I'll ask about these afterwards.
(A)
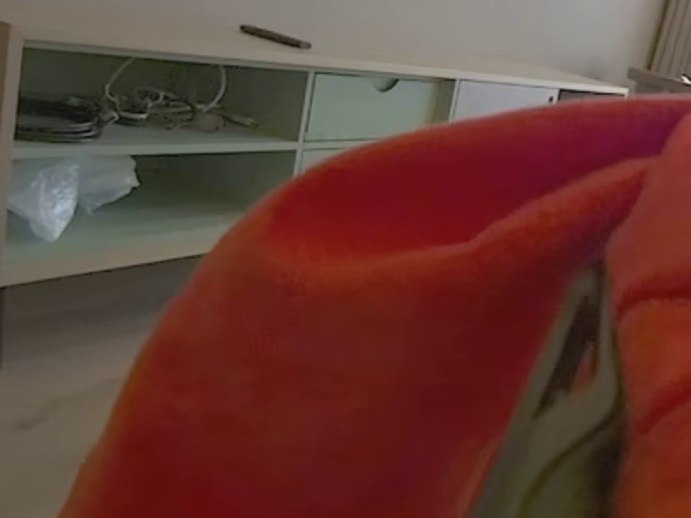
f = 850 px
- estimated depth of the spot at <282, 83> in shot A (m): 1.7
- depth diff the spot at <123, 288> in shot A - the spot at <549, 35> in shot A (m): -1.1
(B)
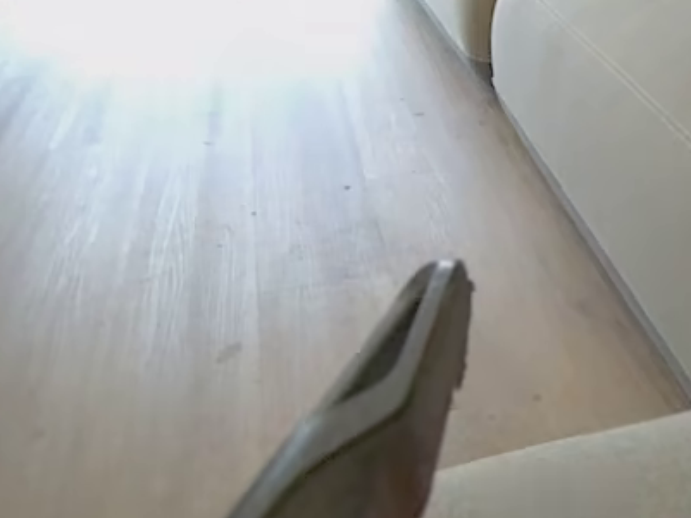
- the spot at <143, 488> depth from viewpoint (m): 1.0
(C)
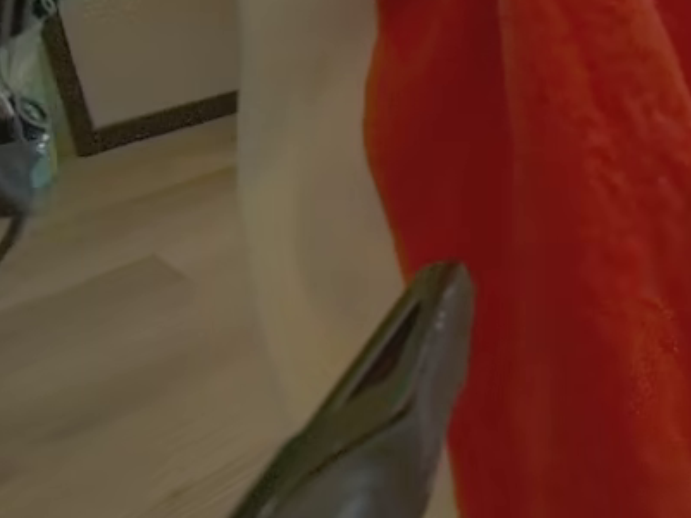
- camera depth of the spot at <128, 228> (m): 1.3
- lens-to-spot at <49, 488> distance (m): 0.9
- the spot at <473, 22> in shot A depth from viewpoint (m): 2.6
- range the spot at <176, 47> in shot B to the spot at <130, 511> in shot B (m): 1.4
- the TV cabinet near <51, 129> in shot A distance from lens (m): 1.4
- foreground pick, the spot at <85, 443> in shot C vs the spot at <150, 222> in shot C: spot at <85, 443> in shot C
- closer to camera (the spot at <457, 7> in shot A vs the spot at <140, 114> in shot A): spot at <140, 114> in shot A
